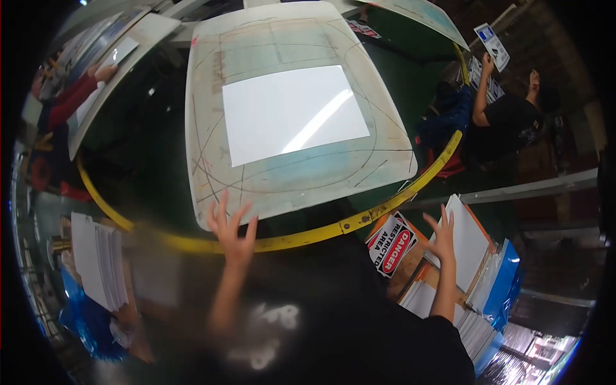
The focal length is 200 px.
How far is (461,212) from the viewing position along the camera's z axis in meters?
0.570

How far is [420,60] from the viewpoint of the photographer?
1.125m

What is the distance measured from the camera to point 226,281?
0.314 metres

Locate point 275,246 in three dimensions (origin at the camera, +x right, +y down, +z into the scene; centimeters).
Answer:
(-10.9, 14.9, 56.7)

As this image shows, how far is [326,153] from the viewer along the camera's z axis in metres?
0.461

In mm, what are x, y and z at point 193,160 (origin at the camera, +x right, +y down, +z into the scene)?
(-296, -89, 426)

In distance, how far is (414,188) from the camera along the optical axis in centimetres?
65.2

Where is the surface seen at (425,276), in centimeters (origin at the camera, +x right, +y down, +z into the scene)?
(39.8, 28.3, 56.3)

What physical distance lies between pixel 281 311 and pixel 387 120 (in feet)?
1.705

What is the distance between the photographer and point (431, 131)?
0.942 meters

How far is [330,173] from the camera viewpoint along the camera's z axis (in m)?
0.464

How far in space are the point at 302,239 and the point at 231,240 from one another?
28.5 centimetres

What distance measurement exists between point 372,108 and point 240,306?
572 millimetres

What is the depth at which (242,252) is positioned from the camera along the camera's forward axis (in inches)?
12.42

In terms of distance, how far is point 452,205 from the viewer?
575 millimetres
